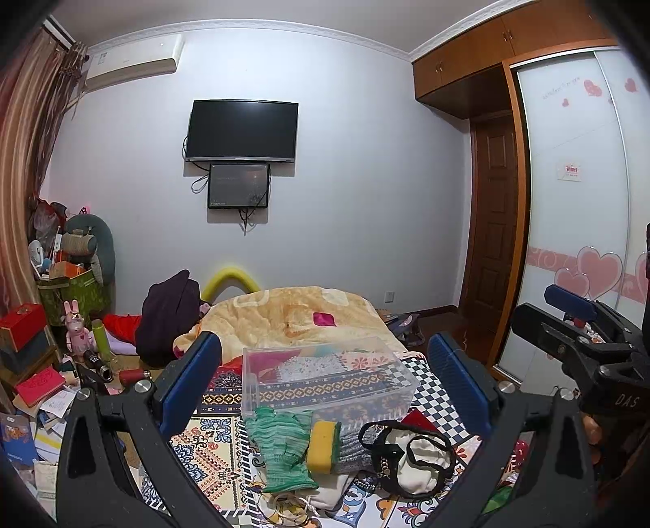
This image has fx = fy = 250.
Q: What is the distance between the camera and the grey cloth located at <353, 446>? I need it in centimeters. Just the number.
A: 24.3
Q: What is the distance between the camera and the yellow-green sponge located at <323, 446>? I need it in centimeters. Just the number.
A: 20.3
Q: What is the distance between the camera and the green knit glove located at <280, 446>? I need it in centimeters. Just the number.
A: 21.0
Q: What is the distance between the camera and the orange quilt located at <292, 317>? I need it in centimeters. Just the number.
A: 90.9
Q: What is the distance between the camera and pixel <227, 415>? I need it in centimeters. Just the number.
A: 32.5
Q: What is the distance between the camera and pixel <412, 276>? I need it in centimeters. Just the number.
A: 212.8
